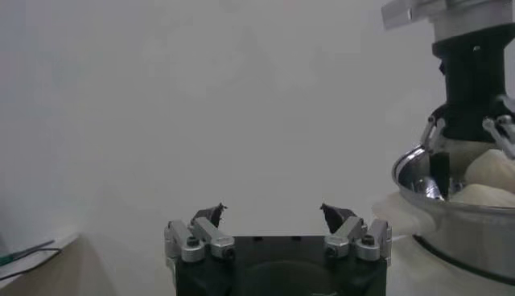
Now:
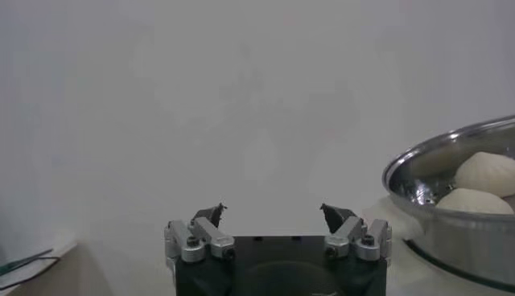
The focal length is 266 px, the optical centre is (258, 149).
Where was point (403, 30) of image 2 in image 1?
[413, 27]
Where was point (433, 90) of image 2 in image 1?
[441, 88]
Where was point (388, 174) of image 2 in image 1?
[397, 170]
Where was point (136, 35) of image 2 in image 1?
[143, 27]
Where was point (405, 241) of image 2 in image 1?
[416, 237]
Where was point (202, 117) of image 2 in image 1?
[207, 110]
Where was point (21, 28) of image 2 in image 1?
[27, 17]
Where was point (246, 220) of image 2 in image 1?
[249, 216]
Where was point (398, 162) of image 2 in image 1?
[408, 157]
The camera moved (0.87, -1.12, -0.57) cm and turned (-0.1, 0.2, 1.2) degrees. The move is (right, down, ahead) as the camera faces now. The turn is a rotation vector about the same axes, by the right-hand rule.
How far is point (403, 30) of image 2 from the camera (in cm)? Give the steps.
In image 1: (413, 27)
Lens distortion: small
Without the rotation = (413, 27) rotated by (0.1, -0.2, -1.2) degrees = (409, 23)
Shift in y = 23 - 30 = -7 px, too small to triangulate
Depth by eye ~ 55.2 cm
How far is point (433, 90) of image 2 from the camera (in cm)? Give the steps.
In image 1: (441, 88)
Lens distortion: small
Without the rotation = (441, 88) rotated by (0.1, -0.2, -1.2) degrees = (438, 84)
Shift in y = 84 - 90 = -6 px, too small to triangulate
Depth by eye ~ 57.2 cm
